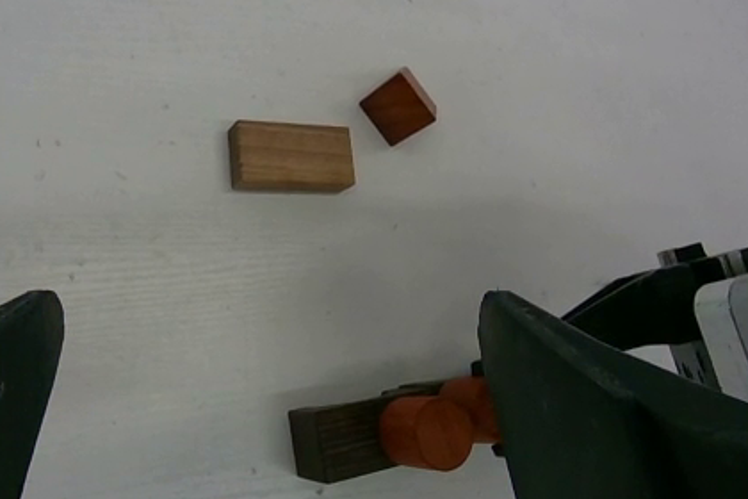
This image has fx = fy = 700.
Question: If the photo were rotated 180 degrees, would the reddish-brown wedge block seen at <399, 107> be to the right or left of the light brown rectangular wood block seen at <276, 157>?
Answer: Left.

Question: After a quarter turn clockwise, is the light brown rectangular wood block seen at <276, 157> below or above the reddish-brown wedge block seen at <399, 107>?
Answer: Above.

